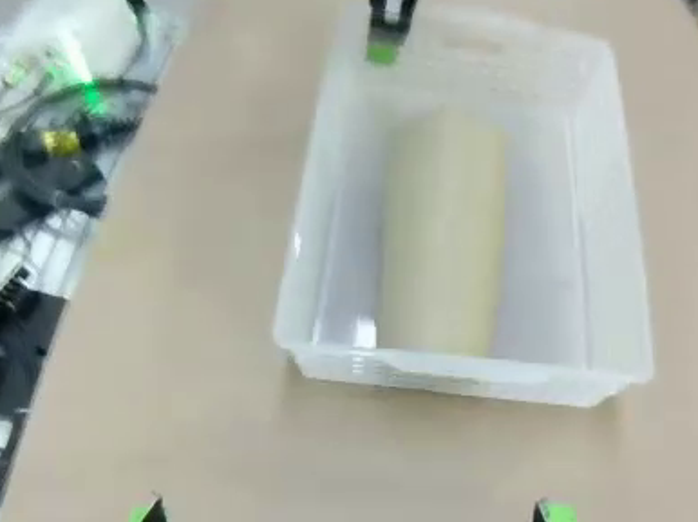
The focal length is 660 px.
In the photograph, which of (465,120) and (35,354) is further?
(35,354)

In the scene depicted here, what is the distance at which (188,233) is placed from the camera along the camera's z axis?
1.593ft

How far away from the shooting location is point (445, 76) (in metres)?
0.525

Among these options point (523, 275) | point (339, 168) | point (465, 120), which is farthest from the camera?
point (339, 168)

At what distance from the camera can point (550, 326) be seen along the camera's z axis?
0.440 meters

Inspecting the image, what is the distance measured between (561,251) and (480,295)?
14.3cm

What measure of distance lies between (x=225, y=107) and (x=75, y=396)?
29.3cm

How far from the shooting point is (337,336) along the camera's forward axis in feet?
1.417

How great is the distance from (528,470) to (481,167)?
0.615 ft

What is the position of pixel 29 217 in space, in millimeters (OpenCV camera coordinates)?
(-354, -55, 674)

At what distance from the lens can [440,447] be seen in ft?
1.265

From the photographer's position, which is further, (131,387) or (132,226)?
(132,226)

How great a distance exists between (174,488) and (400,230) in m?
0.205

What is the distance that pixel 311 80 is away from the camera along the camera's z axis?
60.1 centimetres

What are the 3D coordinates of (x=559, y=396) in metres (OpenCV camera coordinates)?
(0.130, 0.082, 0.385)

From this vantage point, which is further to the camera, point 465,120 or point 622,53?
point 622,53

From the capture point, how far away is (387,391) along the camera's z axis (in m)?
0.409

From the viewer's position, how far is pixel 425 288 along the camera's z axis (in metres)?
0.366

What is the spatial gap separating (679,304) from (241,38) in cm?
47.9

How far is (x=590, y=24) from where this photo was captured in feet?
2.245

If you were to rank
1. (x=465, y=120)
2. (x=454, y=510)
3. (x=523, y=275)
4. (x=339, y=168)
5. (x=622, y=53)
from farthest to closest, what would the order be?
1. (x=622, y=53)
2. (x=339, y=168)
3. (x=523, y=275)
4. (x=465, y=120)
5. (x=454, y=510)

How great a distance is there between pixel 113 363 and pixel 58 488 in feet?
0.302

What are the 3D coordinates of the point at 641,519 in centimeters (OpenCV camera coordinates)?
(18.1, 15.5, 35.4)
